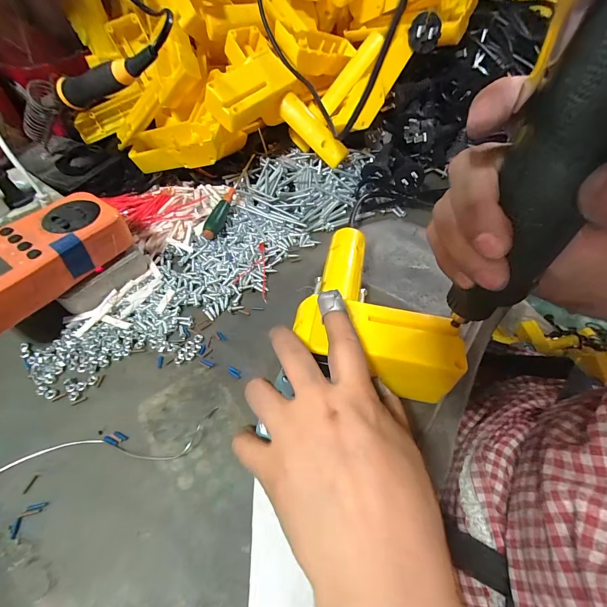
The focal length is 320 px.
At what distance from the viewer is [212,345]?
0.266 m

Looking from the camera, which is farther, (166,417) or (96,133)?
(96,133)

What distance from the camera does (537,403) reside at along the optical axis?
0.295 m

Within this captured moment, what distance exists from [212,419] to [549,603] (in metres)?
0.219

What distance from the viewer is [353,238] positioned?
0.295m

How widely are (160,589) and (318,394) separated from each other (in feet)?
0.442

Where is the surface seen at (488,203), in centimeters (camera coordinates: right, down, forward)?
(7.8, -4.2, 13.7)

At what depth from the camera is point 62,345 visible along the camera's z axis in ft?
0.872

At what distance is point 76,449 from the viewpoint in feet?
0.716

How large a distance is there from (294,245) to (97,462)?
0.799 ft

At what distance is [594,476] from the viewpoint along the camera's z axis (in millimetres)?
173

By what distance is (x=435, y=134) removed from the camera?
38.2 cm

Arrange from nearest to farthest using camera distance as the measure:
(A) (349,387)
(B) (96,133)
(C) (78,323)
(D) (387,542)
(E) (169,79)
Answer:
(D) (387,542) → (A) (349,387) → (C) (78,323) → (E) (169,79) → (B) (96,133)

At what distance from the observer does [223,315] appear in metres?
0.284

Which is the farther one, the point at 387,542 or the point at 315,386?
the point at 315,386

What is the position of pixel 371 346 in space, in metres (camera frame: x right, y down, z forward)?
(0.043, 0.027, 0.206)

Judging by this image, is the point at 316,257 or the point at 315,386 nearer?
the point at 315,386

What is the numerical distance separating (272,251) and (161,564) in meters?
0.255

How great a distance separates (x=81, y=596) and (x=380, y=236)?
0.356 m

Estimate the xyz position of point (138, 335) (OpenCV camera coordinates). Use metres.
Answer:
(-0.138, 0.026, 0.270)

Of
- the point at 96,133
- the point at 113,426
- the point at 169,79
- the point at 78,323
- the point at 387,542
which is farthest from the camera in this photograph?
the point at 96,133

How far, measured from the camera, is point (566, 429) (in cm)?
21.0

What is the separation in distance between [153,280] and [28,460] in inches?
6.30
